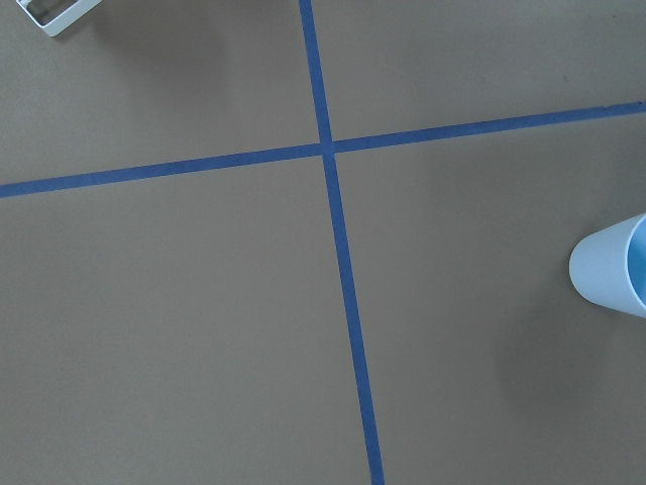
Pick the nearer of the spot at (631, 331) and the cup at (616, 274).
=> Pretty sure it's the cup at (616, 274).
